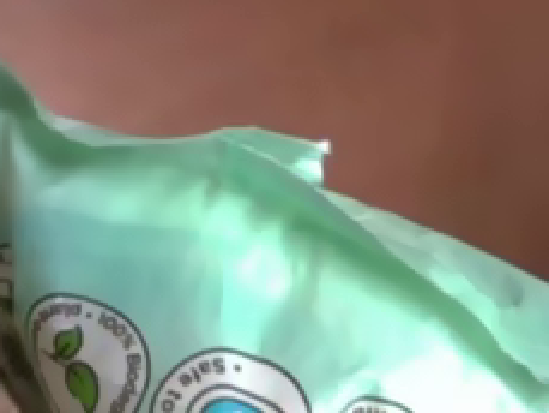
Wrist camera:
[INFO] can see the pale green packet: yes
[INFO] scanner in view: no
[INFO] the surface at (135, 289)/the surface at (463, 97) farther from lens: the surface at (463, 97)
